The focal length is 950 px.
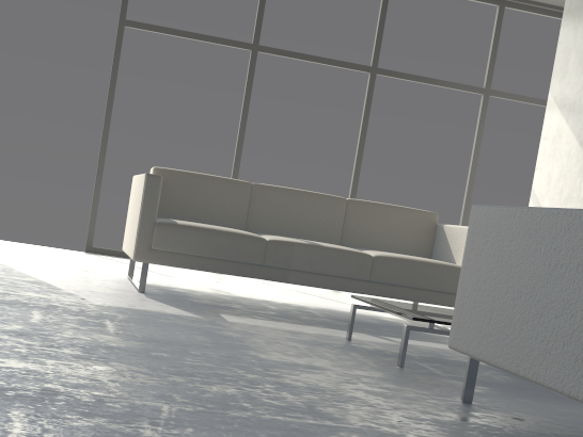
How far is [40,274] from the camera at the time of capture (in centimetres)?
476

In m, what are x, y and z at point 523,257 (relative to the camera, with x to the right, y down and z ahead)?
(0.60, 0.10, 2.52)

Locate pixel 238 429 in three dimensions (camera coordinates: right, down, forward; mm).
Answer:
(-113, 451, 2000)

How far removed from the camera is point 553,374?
2.28 metres

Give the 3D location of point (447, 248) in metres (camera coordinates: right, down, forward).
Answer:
(0.88, 0.18, 5.45)

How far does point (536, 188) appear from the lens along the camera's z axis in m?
6.74

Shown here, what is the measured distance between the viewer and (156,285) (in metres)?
5.24

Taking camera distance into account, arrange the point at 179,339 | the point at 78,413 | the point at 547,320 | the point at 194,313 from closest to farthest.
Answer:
the point at 78,413
the point at 547,320
the point at 179,339
the point at 194,313

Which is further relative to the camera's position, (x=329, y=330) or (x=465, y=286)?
(x=329, y=330)

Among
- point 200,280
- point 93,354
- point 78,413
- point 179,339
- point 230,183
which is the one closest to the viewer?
point 78,413

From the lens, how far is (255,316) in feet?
14.5

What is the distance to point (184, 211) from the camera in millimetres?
5282

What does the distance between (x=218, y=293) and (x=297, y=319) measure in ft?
2.84

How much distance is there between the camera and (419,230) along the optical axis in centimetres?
562

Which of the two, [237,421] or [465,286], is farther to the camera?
[465,286]

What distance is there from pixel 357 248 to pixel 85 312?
7.03 ft

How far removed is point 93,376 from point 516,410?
132cm

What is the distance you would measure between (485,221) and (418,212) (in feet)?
9.34

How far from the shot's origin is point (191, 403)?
2183mm

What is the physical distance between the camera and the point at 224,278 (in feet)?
21.9

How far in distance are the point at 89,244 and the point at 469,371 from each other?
468 centimetres

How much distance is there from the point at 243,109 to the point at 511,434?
5.13m

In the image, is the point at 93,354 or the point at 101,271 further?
the point at 101,271
